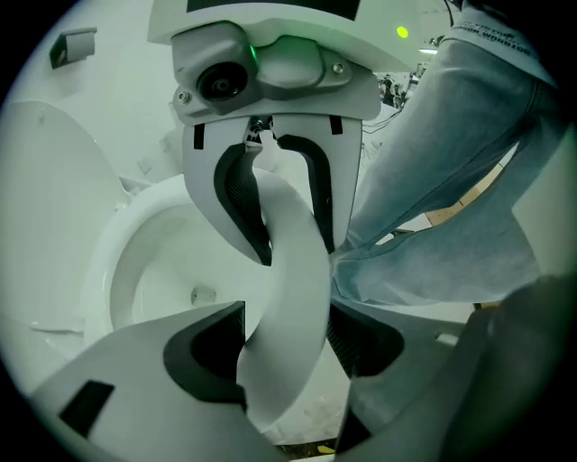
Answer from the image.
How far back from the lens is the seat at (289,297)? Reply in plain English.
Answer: From the lens, the seat at (289,297) is about 65 millimeters away.
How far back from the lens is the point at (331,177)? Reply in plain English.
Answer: From the lens, the point at (331,177) is about 91 millimeters away.
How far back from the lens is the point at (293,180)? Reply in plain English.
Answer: From the lens, the point at (293,180) is about 1013 millimeters away.
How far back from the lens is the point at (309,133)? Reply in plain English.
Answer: From the lens, the point at (309,133) is about 74 millimeters away.
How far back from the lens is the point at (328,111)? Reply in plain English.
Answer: From the lens, the point at (328,111) is about 63 millimeters away.
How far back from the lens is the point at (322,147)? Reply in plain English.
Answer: From the lens, the point at (322,147) is about 79 millimeters away.
